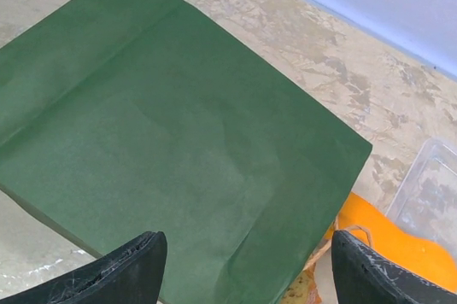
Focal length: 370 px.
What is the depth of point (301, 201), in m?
0.280
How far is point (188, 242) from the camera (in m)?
0.245
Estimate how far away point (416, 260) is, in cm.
35.2
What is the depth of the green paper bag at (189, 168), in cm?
26.7
